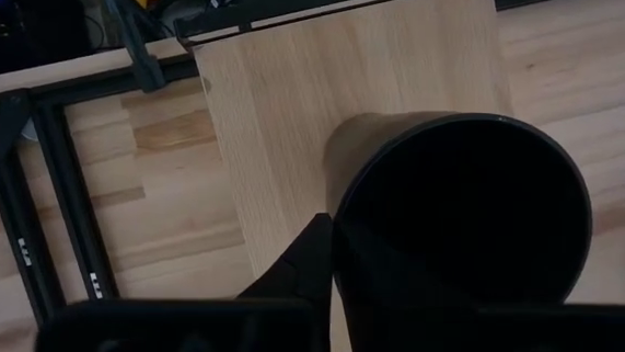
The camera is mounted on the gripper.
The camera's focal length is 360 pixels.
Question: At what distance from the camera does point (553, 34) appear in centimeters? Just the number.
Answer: 38.0

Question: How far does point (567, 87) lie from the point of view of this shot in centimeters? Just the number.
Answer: 38.9

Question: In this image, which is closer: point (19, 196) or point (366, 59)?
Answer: point (366, 59)

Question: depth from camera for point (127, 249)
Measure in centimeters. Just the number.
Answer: 36.2

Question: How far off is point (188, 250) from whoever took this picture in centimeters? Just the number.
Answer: 36.8

